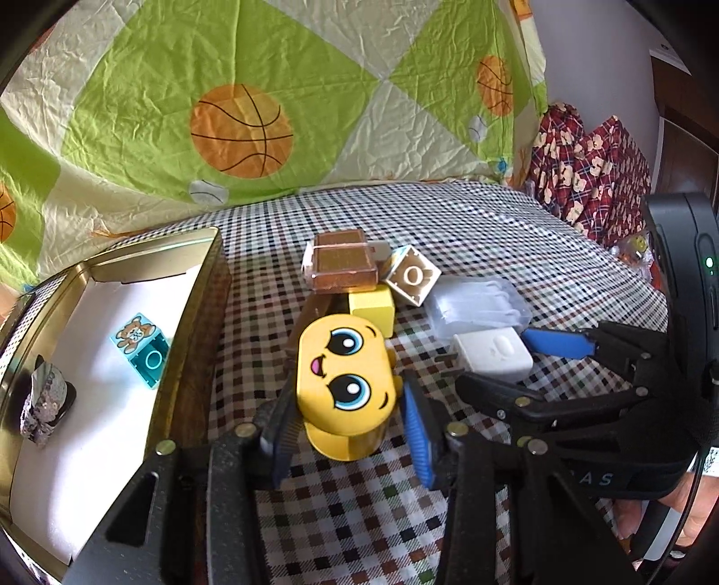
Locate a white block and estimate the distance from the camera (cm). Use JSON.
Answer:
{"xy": [411, 275], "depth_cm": 18.9}

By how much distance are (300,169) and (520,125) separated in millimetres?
614

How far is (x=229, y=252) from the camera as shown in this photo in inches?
11.43

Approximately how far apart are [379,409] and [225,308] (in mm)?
168

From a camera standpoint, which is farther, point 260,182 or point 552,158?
point 552,158

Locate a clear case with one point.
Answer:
(477, 306)

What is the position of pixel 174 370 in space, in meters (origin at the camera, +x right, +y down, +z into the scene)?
(-0.084, 0.030, 0.109)

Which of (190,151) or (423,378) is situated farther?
(190,151)

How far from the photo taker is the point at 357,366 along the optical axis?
0.109 meters

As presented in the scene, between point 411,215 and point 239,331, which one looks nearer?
point 239,331

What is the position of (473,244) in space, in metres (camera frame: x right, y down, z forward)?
(0.151, -0.078, 0.309)

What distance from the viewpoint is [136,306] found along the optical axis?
20.3 cm

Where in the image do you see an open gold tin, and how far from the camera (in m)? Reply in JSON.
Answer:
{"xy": [198, 324], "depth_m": 0.148}

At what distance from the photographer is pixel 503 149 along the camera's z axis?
50.5 cm

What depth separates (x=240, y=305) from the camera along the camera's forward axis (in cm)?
21.7

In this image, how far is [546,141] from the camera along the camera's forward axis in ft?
1.753

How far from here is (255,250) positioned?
0.291 meters

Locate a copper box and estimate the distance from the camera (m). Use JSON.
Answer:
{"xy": [342, 266], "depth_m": 0.179}

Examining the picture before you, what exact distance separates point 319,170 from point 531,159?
64.2 cm

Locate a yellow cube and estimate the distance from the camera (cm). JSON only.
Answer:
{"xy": [373, 306], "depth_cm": 17.3}

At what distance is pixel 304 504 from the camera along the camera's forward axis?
0.104 metres

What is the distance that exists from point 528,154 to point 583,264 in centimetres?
50.5

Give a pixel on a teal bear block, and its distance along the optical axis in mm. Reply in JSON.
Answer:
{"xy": [142, 349], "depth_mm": 130}
